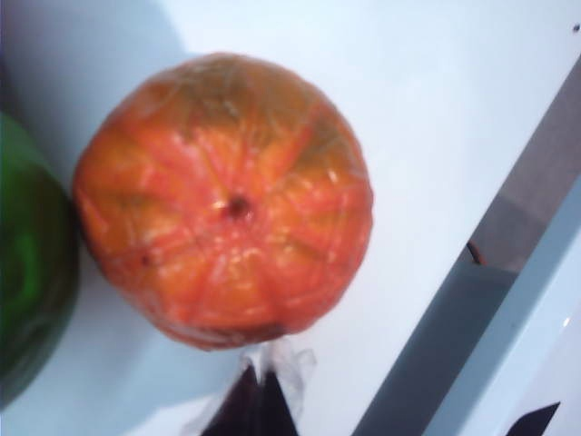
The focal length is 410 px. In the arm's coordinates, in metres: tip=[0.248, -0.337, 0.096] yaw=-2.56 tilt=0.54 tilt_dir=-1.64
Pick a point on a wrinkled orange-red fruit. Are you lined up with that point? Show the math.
Wrinkled orange-red fruit: at (222, 191)
Spot straight below the gripper: (216, 308)
Error right in the picture ~ -0.011 m
Error up in the picture ~ 0.044 m
Picture right, in the arm's axes = (cos(yaw), sin(yaw)) = (cos(-2.56), sin(-2.56)) = (-0.836, -0.549)
Picture up, in the arm's axes = (-sin(yaw), cos(yaw)) = (0.549, -0.836)
Move = error right * picture right + error up * picture up = -0.011 * (-0.836, -0.549) + 0.044 * (0.549, -0.836) = (0.033, -0.031) m
New position = tip + move = (0.248, -0.337) + (0.033, -0.031) = (0.281, -0.368) m
Distance to move = sqrt(0.033**2 + (-0.031)**2) = 0.045 m
Lined up (within 0.02 m)? 0.045 >= 0.02, so no
